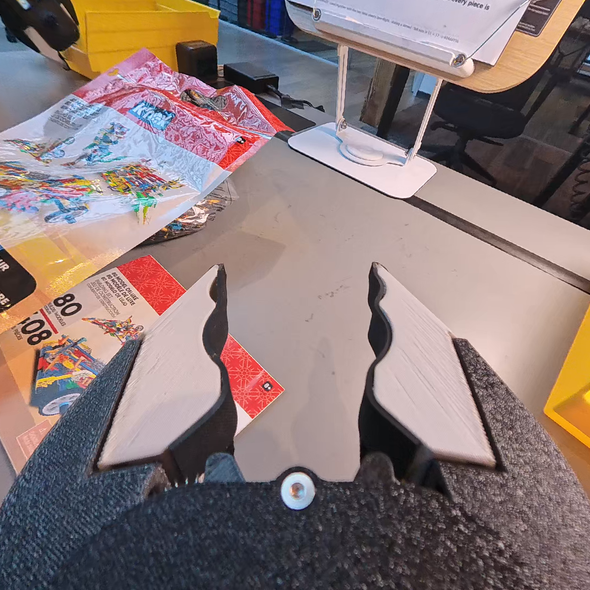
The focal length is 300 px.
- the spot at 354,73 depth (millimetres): 3549
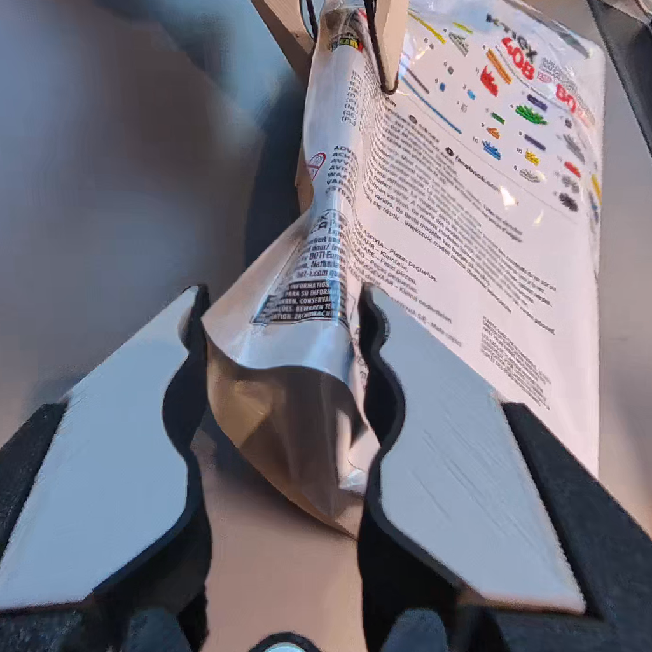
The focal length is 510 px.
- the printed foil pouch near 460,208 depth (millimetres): 229
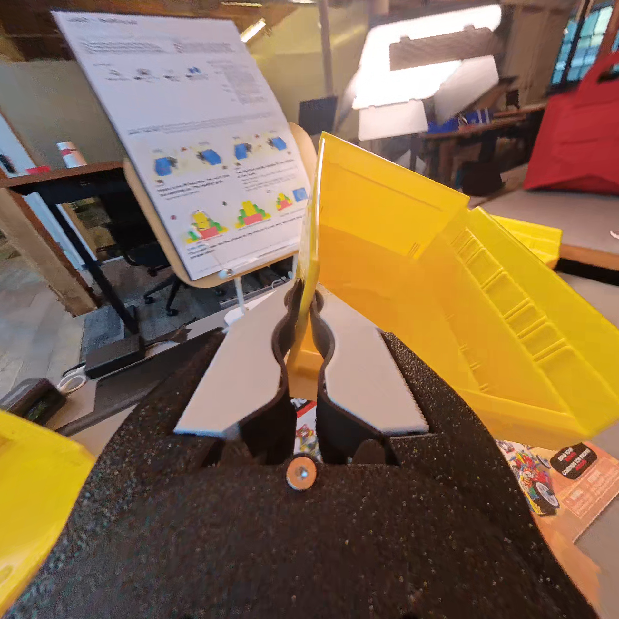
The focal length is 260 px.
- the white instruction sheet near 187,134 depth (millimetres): 420
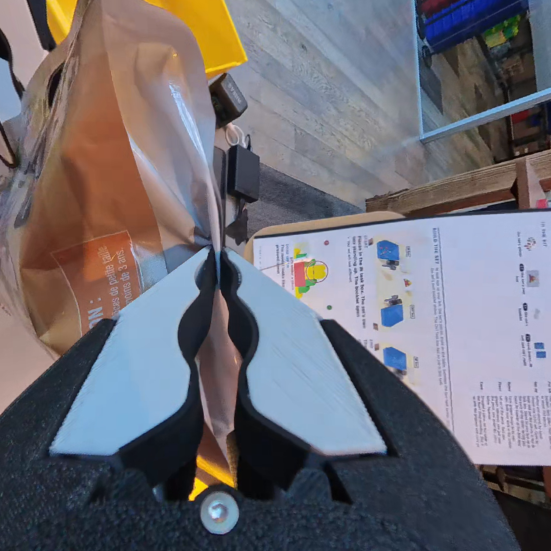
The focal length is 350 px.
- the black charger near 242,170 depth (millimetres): 719
